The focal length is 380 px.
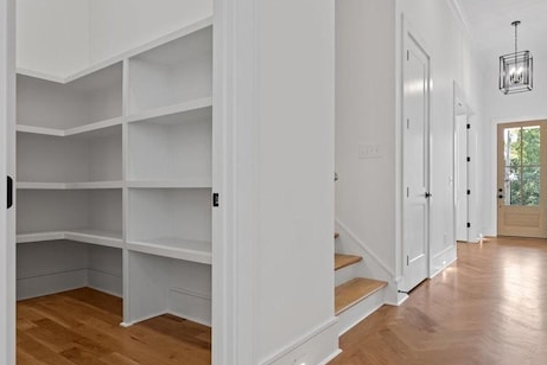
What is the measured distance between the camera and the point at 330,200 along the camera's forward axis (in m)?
2.13

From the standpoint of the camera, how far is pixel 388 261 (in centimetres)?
302

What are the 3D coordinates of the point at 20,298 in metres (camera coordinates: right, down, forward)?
(-2.10, 0.97, 3.39)

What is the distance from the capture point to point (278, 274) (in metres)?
1.73

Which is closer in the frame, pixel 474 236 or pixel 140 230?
pixel 140 230

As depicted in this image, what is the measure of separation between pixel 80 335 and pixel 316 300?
1.58m

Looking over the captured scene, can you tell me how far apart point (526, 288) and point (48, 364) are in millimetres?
3777

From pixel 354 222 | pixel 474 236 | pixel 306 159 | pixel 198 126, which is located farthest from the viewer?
pixel 474 236

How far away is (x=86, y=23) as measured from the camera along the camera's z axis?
387 cm

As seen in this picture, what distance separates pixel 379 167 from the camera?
3097 mm

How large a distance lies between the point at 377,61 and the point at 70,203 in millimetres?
3027

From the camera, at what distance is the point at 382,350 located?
2.15 metres

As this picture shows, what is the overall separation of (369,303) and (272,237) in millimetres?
1482

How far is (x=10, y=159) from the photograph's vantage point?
2.91 feet

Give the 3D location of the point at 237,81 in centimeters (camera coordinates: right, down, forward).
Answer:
(-14, -41, 156)

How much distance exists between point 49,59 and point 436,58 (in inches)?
152

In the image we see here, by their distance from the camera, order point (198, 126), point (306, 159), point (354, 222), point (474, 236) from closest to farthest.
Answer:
1. point (306, 159)
2. point (198, 126)
3. point (354, 222)
4. point (474, 236)

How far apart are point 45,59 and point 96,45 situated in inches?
17.6

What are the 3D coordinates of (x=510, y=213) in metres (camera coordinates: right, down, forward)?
(4.57, 0.61, 6.86)

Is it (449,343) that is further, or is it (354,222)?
(354,222)

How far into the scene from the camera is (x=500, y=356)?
200cm

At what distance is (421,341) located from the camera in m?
2.24

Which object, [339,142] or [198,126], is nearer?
[198,126]
